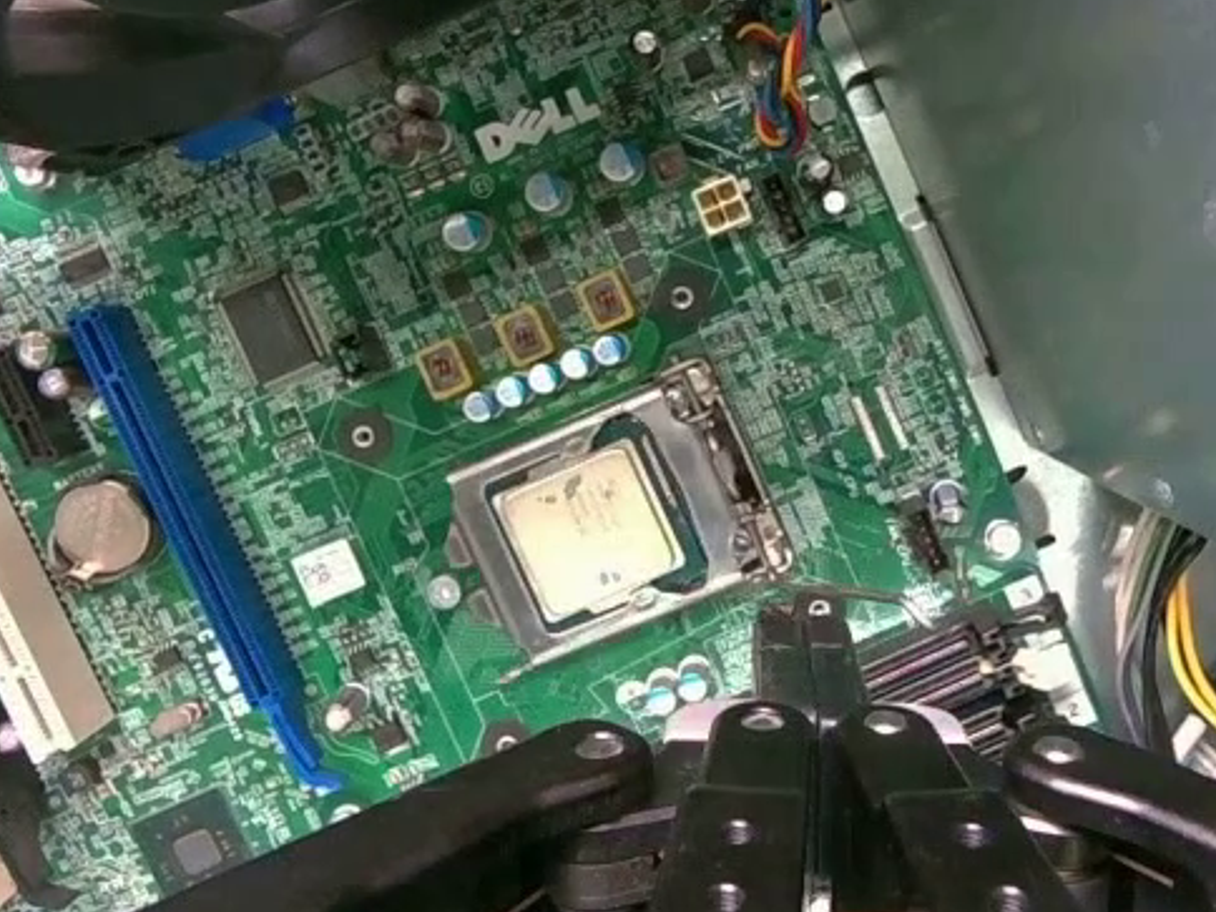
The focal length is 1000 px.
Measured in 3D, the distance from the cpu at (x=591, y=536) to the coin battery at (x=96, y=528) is 4.1 inches.
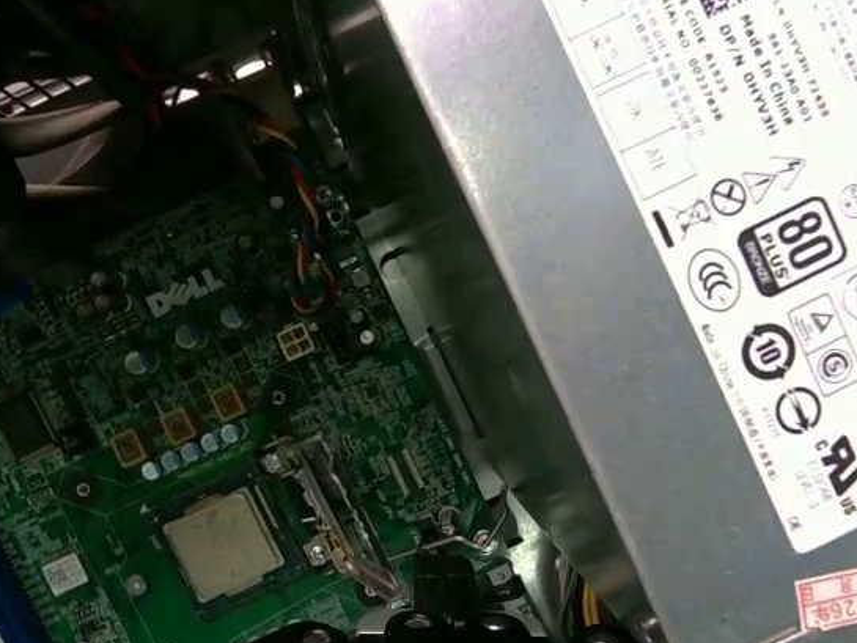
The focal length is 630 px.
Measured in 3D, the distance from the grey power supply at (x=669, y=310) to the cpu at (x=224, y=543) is 7.0 inches.
